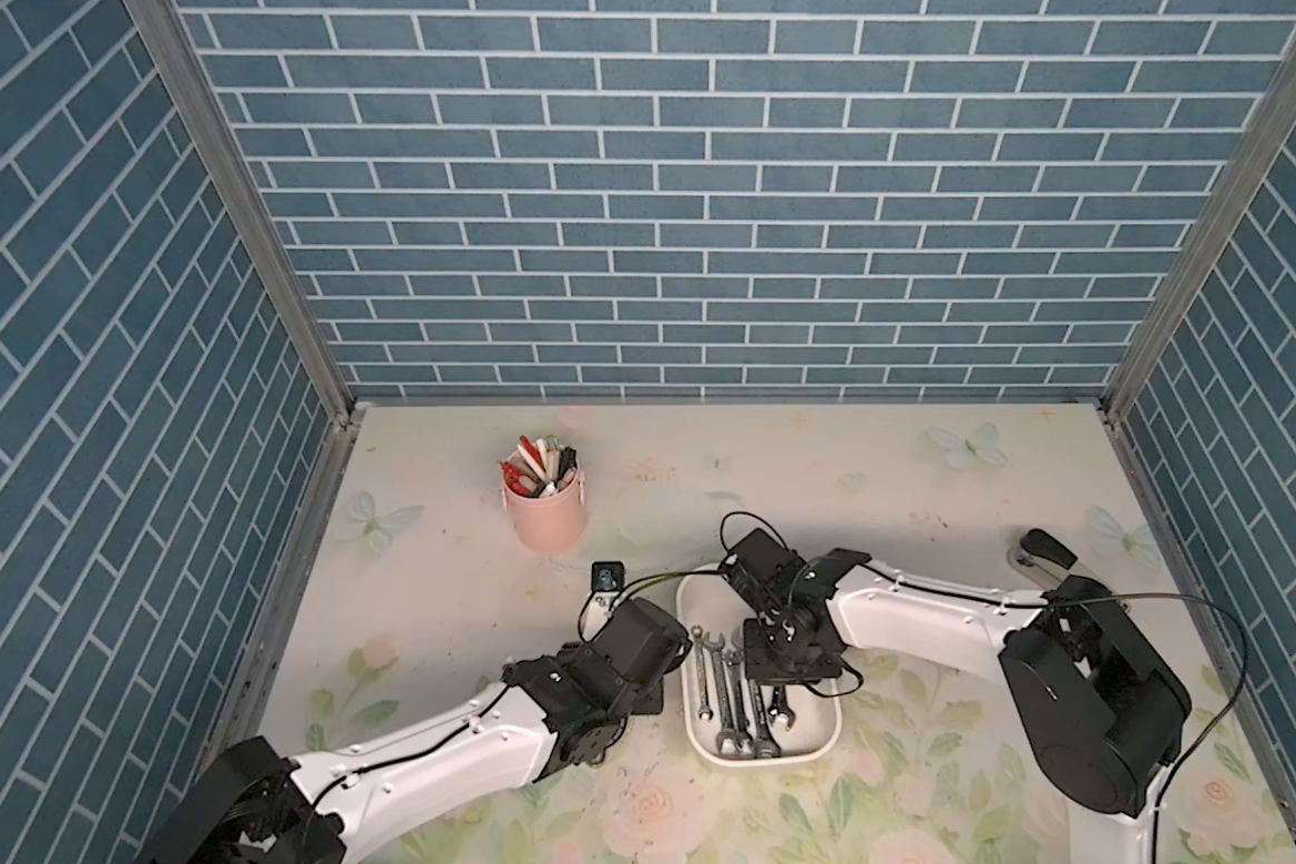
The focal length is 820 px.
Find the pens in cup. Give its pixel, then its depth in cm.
(542, 466), 103.2 cm
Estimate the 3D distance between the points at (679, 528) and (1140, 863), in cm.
64.8
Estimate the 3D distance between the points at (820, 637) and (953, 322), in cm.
62.8
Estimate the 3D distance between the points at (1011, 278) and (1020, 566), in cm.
38.6
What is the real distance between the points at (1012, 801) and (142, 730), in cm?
90.0
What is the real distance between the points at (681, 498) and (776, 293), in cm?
30.9
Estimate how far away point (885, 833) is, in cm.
84.5
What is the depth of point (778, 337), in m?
1.177
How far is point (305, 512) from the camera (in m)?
1.162
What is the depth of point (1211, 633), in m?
1.049
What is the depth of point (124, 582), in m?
0.793
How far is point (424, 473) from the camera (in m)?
1.159
